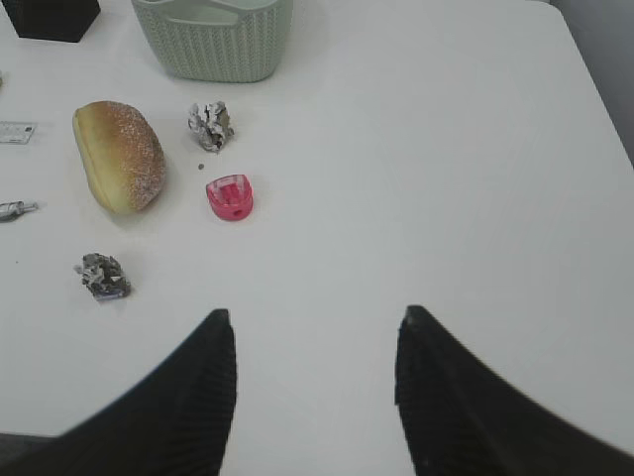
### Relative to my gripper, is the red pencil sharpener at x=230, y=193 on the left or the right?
left

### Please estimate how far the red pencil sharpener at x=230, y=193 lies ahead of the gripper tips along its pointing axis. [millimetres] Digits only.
281

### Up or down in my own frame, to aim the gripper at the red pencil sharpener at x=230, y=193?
down

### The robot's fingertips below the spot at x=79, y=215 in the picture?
yes

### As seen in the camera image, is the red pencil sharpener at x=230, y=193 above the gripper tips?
yes

